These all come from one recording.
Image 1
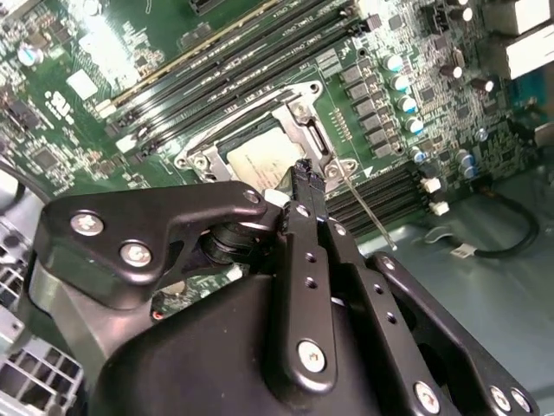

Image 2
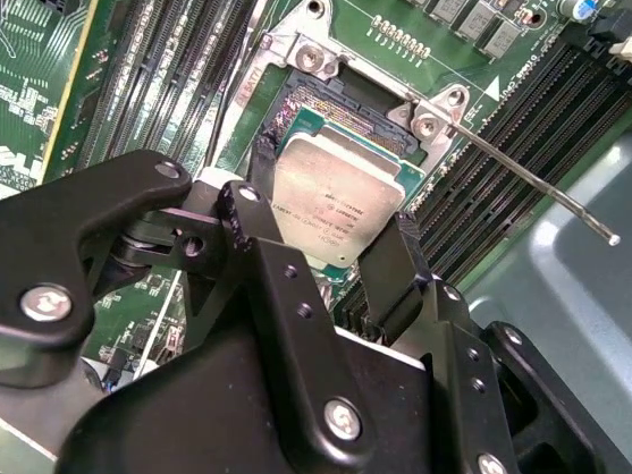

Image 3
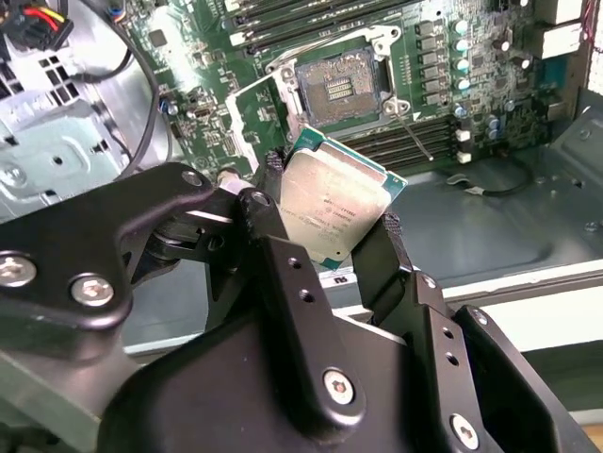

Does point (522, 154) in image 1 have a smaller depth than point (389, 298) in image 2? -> no
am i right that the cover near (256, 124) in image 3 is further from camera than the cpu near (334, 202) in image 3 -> yes
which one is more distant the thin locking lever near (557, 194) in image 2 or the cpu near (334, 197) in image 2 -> the cpu
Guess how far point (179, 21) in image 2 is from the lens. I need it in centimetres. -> roughly 13.3cm
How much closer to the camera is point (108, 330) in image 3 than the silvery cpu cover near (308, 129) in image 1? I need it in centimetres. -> 14.5cm
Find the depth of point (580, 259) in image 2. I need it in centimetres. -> roughly 16.9cm
